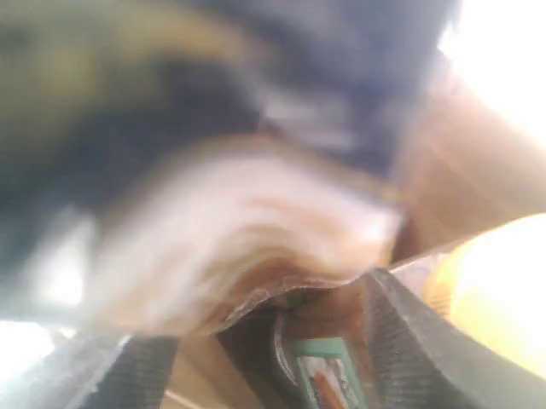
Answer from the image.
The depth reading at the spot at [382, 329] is 97 millimetres.
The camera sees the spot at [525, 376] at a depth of 69 millimetres.
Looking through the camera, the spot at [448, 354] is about 76 millimetres away.
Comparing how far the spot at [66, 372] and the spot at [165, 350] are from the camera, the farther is the spot at [165, 350].
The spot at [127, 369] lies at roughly 73 millimetres from the camera.
